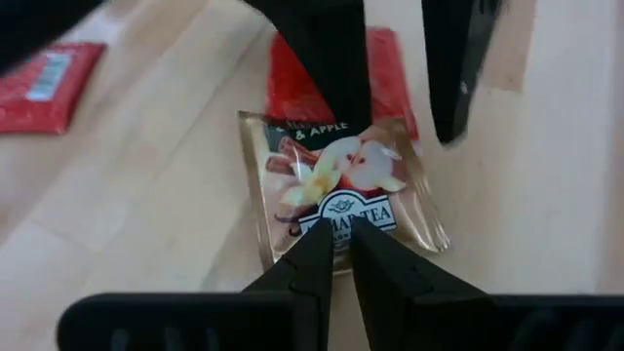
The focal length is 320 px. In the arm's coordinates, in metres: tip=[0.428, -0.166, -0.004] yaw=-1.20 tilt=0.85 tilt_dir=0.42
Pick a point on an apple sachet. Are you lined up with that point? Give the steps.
Apple sachet: at (340, 185)
Where the gripper would land if it went straight down: (343, 233)
Offset right in the picture ~ 0.000 m
Offset up in the picture ~ 0.014 m
Picture right, in the arm's axes = (cos(yaw), sin(yaw)) = (cos(-1.20), sin(-1.20)) = (0.362, -0.932)
Picture up, in the arm's axes = (-sin(yaw), cos(yaw)) = (0.932, 0.362)
Move = offset right * picture right + offset up * picture up = 0.000 * (0.362, -0.932) + 0.014 * (0.932, 0.362) = (0.013, 0.005) m
New position = tip + move = (0.428, -0.166) + (0.013, 0.005) = (0.441, -0.161) m
Length of the move = sqrt(0.013**2 + 0.005**2) = 0.014 m
Lined up (within 0.02 m)? 0.014 < 0.02, so yes
